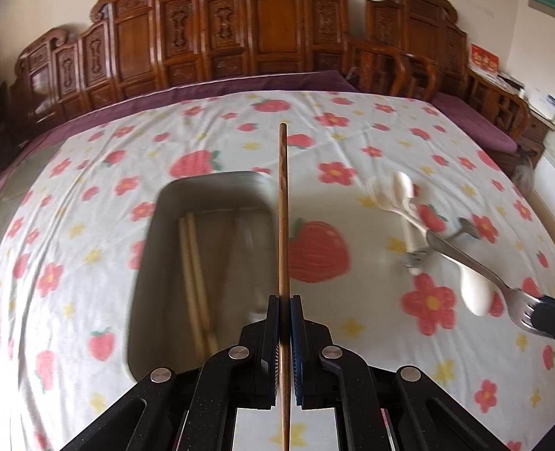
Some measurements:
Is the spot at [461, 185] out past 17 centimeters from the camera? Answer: yes
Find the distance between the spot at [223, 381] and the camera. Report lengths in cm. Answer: 6.4 centimeters
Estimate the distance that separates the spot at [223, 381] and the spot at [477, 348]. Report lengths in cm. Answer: 25.9 centimeters
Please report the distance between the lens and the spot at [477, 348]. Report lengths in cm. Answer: 17.4 centimeters
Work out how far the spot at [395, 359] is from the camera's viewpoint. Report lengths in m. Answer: 0.180 meters
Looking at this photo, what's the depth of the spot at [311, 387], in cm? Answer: 6.5 centimeters
